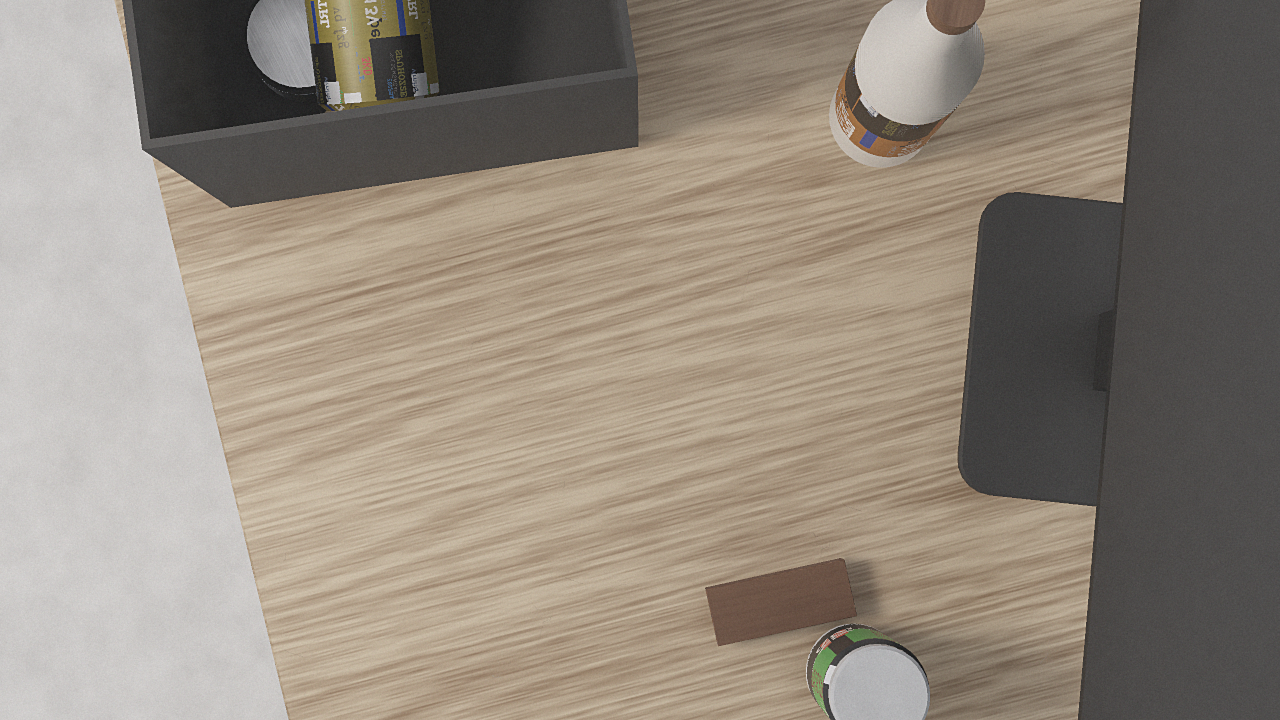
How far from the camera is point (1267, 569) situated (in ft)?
2.68

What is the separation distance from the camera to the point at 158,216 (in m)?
2.04

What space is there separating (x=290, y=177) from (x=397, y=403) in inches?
7.12

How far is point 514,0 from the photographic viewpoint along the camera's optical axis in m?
1.24

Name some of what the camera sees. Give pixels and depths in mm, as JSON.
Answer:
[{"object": "block", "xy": [780, 601], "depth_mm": 1189}]

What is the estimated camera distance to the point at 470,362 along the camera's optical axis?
1224 mm

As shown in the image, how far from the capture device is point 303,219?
4.039 feet

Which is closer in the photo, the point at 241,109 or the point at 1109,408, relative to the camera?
the point at 1109,408

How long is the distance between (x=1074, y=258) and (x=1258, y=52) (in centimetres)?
32.5

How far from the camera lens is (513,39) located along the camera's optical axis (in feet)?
4.06

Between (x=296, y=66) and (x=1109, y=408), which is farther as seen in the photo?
(x=296, y=66)

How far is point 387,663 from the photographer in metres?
1.21

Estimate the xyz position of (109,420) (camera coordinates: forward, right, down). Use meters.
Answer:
(2.027, -0.635, 0.072)

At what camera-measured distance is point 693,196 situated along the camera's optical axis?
48.51 inches

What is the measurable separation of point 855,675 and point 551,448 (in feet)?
0.93

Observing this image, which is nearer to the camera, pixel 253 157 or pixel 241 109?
pixel 253 157

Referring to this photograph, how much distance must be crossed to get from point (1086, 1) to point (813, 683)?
1.753 ft

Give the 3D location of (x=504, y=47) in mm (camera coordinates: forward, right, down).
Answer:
(1237, -99, -228)
